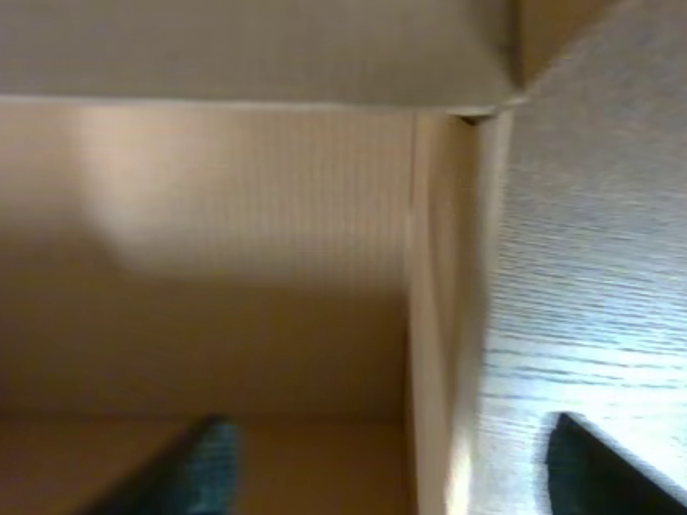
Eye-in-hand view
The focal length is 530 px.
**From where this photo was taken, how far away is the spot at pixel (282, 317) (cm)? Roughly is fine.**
The spot at pixel (282, 317) sits about 20 centimetres away.

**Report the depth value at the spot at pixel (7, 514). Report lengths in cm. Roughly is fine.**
Its depth is about 19 centimetres.

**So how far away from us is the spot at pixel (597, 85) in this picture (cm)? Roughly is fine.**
I'd say 16 centimetres.

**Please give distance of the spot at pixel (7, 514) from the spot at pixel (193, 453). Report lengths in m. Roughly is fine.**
Just about 0.16 metres.

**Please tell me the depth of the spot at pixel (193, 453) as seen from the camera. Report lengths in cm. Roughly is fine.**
Roughly 8 centimetres from the viewpoint.

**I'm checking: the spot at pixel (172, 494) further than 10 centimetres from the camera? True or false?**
false

